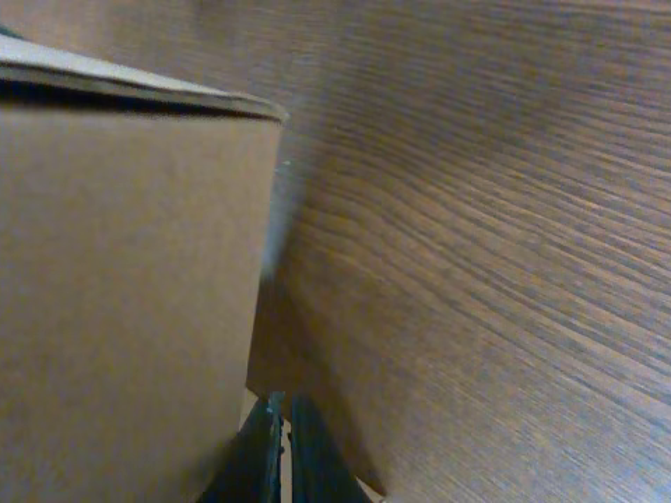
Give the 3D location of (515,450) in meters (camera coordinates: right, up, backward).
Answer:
(0.061, -0.069, -0.163)

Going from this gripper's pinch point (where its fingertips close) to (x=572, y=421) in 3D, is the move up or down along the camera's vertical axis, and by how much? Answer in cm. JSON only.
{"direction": "down", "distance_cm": 2.0}

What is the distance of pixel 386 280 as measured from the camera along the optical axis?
188 mm

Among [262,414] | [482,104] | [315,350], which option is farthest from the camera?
[315,350]

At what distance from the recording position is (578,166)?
14.8cm

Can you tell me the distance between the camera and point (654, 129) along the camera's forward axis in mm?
138

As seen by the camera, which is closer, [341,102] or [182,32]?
[341,102]

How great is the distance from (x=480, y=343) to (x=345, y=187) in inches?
3.21

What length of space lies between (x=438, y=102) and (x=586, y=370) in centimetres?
10.3

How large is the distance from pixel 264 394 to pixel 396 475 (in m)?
0.076

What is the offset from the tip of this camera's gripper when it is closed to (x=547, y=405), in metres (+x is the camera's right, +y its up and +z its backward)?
(0.079, -0.016, -0.062)

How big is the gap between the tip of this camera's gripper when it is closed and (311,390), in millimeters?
122

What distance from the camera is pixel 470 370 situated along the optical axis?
0.170 meters

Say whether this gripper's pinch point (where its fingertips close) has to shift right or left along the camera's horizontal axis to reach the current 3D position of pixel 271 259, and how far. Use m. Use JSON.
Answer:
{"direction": "left", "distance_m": 0.022}

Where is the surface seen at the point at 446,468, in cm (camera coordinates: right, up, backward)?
(4.1, -8.3, -17.7)

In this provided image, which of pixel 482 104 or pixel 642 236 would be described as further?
pixel 482 104

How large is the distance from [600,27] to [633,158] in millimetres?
41

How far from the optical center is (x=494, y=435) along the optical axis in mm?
167

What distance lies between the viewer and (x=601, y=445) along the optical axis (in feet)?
0.487

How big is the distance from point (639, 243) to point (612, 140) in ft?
0.103

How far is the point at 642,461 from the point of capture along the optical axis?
0.469ft

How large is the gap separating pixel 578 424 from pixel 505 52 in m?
0.124

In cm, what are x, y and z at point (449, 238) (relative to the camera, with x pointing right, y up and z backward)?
(4.1, 0.5, -17.2)

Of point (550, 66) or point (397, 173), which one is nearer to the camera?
point (550, 66)

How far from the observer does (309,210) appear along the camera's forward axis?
208mm

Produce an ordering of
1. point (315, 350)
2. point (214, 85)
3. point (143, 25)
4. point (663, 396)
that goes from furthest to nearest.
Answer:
point (143, 25) > point (214, 85) > point (315, 350) > point (663, 396)

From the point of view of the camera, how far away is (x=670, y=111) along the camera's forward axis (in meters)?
0.136
